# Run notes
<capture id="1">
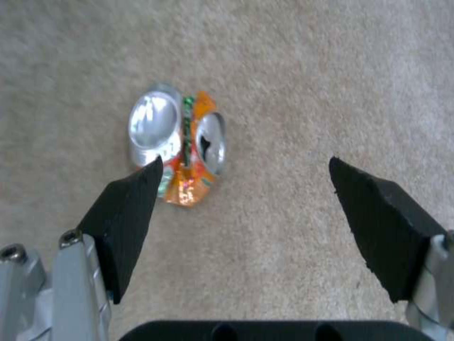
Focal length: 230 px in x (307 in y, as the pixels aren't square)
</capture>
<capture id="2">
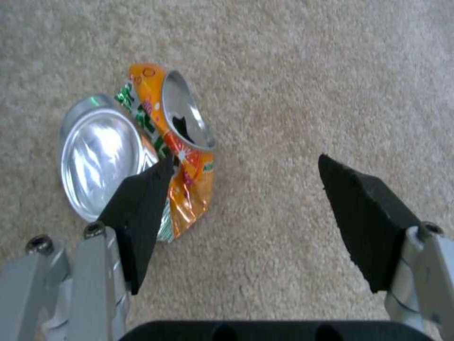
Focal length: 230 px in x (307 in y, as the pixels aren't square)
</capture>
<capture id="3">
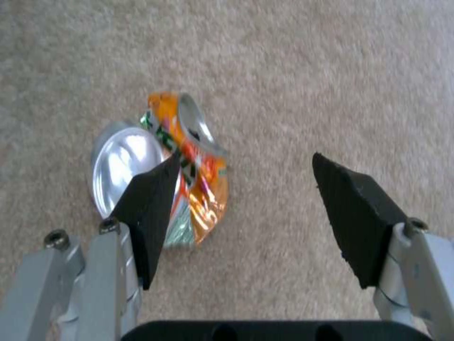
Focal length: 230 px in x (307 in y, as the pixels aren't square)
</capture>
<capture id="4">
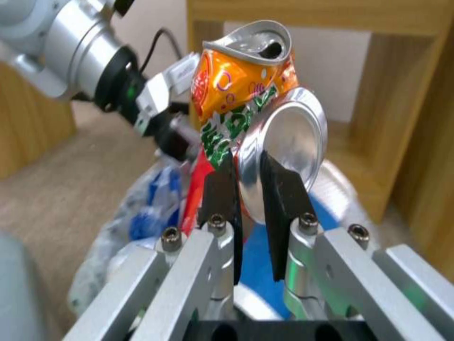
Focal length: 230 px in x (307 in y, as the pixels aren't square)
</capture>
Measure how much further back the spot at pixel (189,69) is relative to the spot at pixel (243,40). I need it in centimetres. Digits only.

7.7

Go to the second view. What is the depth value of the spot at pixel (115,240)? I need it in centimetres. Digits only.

7.9

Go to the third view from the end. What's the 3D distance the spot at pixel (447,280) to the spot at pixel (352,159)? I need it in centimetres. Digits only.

20.2

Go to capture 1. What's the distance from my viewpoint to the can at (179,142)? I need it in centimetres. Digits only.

23.3

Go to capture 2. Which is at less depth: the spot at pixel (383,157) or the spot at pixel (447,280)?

spot at pixel (447,280)

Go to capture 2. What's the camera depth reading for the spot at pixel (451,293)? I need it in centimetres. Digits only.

6.5

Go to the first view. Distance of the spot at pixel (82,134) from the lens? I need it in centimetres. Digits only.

23.4

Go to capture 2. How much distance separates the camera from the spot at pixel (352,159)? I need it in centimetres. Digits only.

25.2

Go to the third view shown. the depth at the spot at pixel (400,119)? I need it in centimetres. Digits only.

29.6

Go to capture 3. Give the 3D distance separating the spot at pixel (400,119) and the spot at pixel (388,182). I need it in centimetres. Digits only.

8.1

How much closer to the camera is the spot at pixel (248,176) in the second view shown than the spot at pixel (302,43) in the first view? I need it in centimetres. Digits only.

16.8

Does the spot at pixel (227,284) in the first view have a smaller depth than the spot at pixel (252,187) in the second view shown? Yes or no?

No

